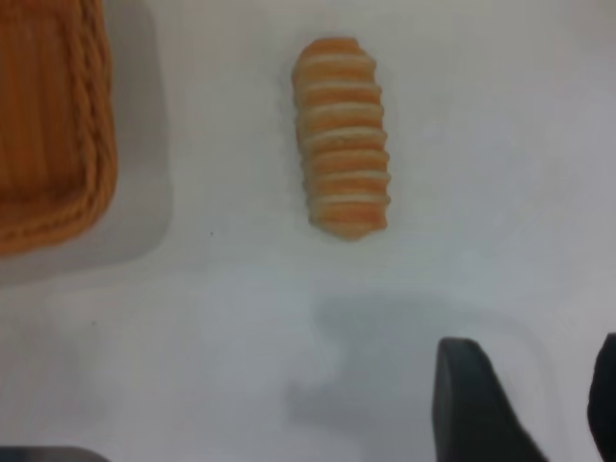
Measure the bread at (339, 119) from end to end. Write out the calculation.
True size ≈ 14.4 cm
Edges: (330, 37), (354, 239)
Size in pixels = √((354 − 330)² + (239 − 37)²) = 203 px
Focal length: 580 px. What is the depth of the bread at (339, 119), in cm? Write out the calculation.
Distance from the camera = focal length × true size / size in pixels = 580 × 14.4 / 203 = 41.1 cm
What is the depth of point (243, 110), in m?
0.441
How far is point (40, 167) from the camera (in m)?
0.418
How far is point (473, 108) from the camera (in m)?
0.448
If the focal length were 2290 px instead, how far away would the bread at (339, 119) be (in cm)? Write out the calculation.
Distance from the camera = focal length × true size / size in pixels = 2290 × 14.4 / 203 = 162.4 cm
